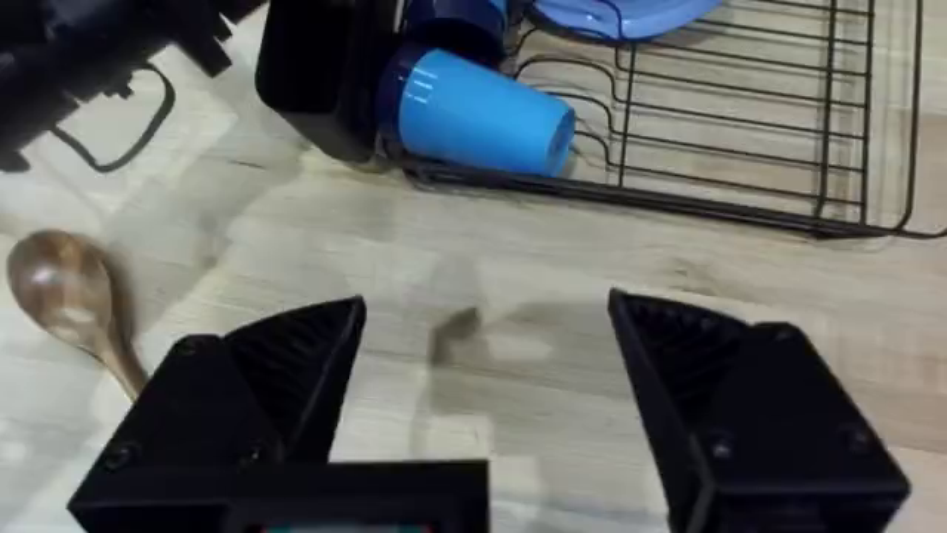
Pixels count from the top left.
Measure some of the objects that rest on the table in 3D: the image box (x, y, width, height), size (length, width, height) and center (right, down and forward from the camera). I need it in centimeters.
wooden spoon: [7, 231, 139, 169], [14.7, 7.0, 1.8], [-29.7, 3.0, 42.8] cm

